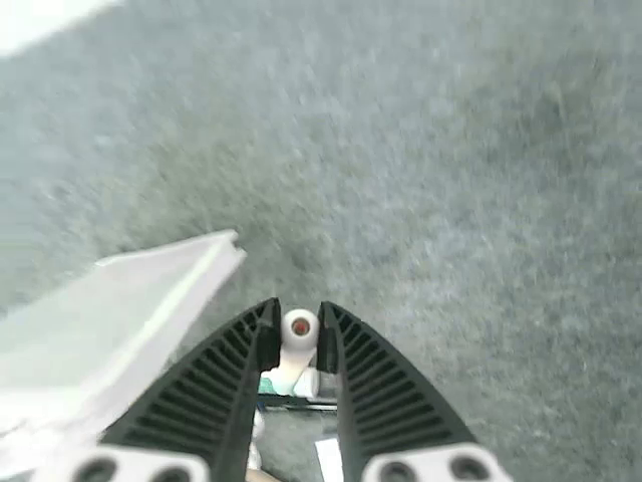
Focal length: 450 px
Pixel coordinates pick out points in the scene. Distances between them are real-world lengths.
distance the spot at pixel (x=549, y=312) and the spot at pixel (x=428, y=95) 17.8 cm
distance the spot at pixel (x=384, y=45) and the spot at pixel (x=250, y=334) 31.2 cm
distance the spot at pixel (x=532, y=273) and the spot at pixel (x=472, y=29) 18.9 cm
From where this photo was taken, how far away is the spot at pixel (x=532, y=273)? 29.4 cm
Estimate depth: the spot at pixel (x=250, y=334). 11.6 cm
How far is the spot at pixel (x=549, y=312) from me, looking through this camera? 28.7 cm
